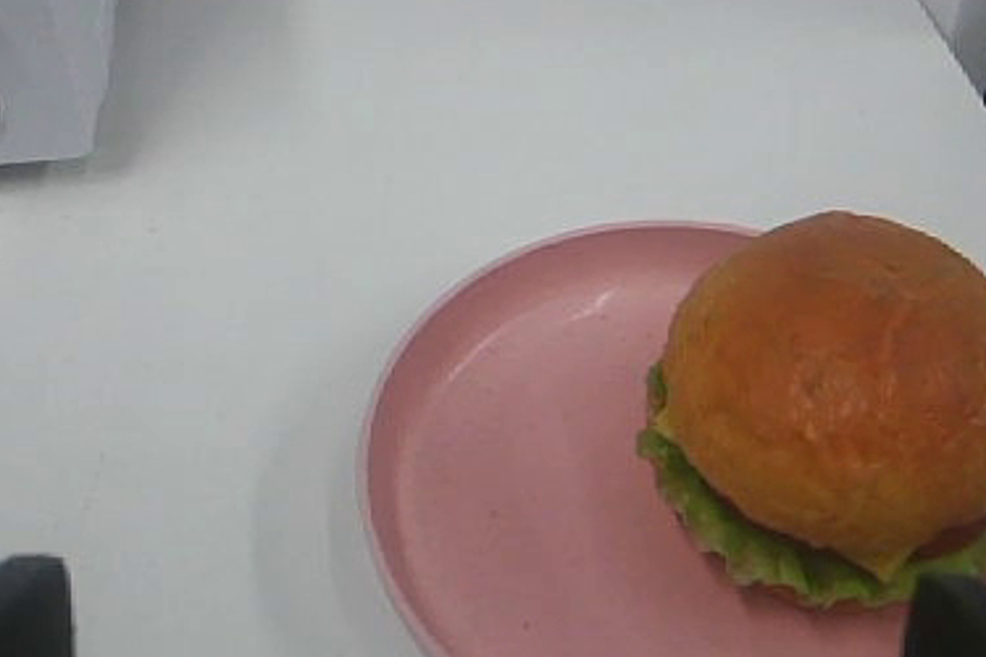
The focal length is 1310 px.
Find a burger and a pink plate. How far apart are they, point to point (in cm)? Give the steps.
Burger: at (847, 403), depth ~ 31.4 cm
Pink plate: at (527, 550), depth ~ 38.3 cm
Gap across the image ~ 8.9 cm
Depth gap = 38.3 - 31.4 = 6.9 cm
Total distance = sqrt(gap across the image**2 + depth gap**2) = sqrt(8.9**2 + 6.9**2) = 11.3 cm
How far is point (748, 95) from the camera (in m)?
0.534
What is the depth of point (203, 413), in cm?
42.5
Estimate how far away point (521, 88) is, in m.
0.539
